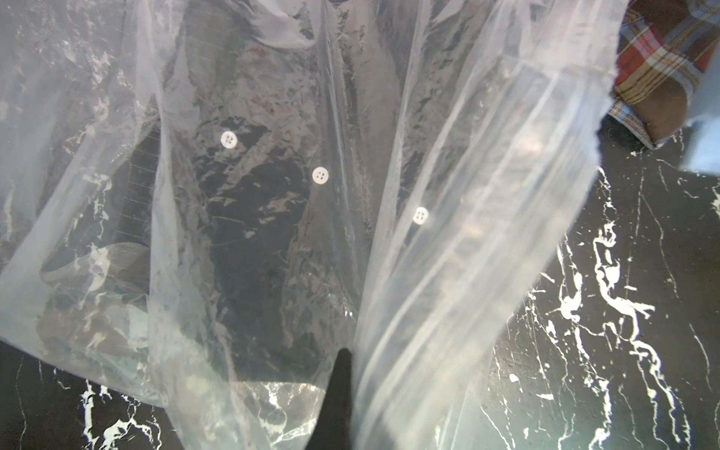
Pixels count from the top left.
* **range to the spot at 573,402 (centimeters):** 22
* **the spot at 558,363 depth from viewpoint (centimeters):** 23
* **measured depth of the spot at 378,375 (centimeters):** 14
* **lens-to-spot at 97,419 distance (centimeters):** 22
